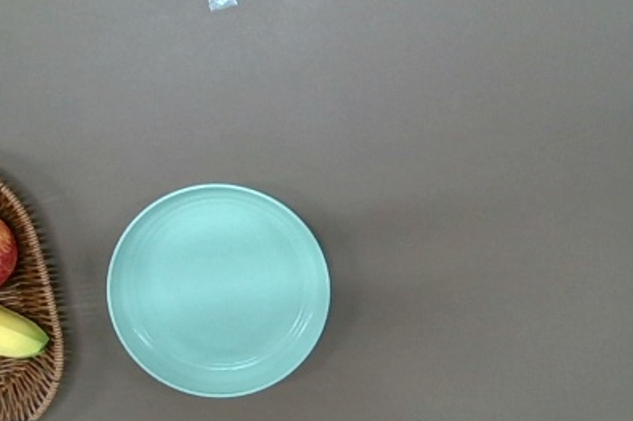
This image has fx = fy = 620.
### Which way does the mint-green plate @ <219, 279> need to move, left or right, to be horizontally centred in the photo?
right

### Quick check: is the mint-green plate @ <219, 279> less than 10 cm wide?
nope

